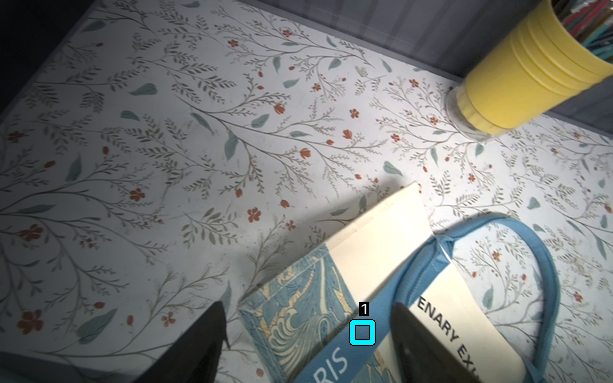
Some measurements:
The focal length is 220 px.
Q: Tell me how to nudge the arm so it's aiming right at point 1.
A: It needs 5.6 cm to the right and 12.6 cm down.
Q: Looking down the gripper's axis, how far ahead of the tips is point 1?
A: Point 1: 6.9 cm.
